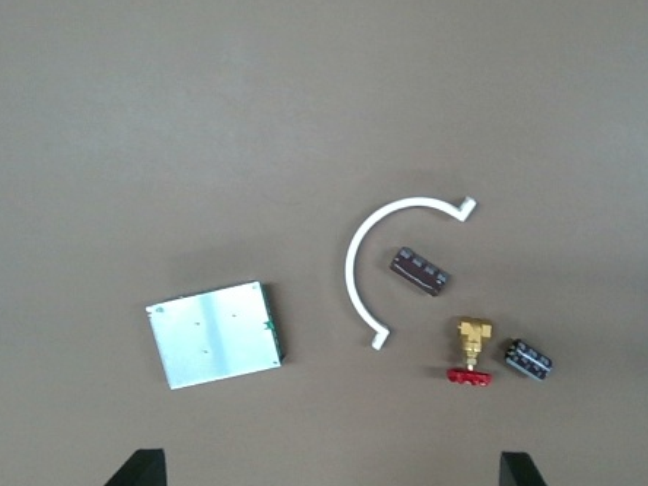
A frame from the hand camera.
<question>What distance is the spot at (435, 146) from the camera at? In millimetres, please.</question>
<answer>630 mm</answer>
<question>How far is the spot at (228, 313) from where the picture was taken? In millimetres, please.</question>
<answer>630 mm</answer>
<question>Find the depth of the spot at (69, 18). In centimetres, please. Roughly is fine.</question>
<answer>65 cm</answer>
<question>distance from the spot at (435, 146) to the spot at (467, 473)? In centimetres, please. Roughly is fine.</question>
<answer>39 cm</answer>
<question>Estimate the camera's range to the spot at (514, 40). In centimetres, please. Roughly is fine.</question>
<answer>61 cm</answer>
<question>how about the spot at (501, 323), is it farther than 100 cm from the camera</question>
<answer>nope</answer>
